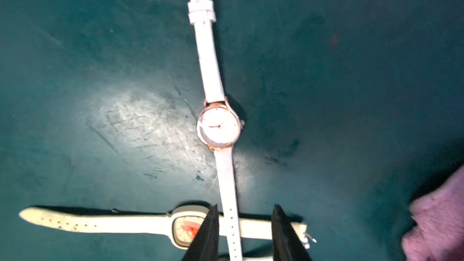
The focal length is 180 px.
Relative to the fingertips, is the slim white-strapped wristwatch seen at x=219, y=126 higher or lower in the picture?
higher

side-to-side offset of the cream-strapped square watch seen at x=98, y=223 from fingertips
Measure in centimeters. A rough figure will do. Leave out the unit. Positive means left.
11

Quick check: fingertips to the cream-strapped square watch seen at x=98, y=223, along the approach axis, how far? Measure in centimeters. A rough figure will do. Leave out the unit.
3

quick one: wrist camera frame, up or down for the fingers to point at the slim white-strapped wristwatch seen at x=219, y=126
up

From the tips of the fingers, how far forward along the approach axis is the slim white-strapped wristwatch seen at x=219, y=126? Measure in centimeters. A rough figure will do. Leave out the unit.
4

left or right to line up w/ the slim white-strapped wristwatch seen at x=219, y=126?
left

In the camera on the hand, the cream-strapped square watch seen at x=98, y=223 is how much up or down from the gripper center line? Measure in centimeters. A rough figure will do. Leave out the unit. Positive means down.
4

